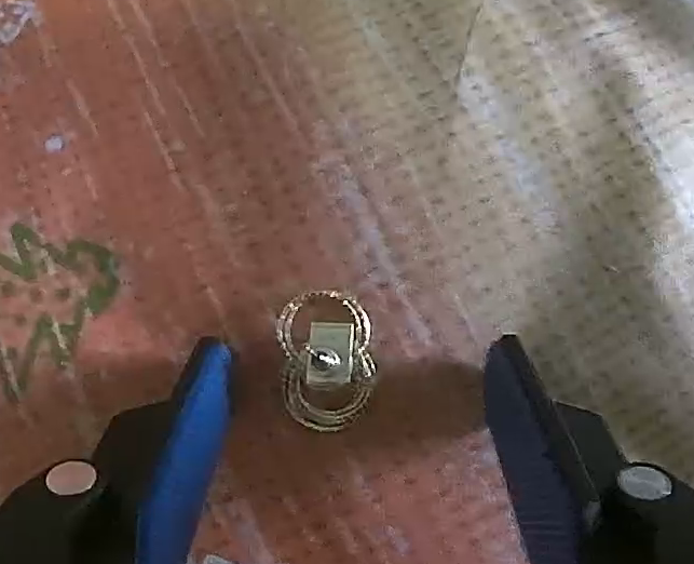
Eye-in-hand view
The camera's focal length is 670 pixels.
Who's farther from the camera here, the point at (128, 212) or the point at (186, 434)? the point at (128, 212)
Could you estimate how far the point at (519, 163) is from the camera? I need it in cm. 12.9 cm
How far is the point at (246, 120) from where the picture was taken? I need it in cm. 13.1 cm
Is the point at (279, 233) more distant from the camera than 9 cm? Reply YES or NO. YES
What depth would a depth sensor at the camera report for the point at (66, 24)? I need it in cm. 13.5 cm
Tell me how far into the scene the point at (255, 348) sits, measured from the camera. I need it in cm. 12.2 cm
Say how far the point at (279, 233) is from the point at (246, 120). I need it in cm. 2.5 cm
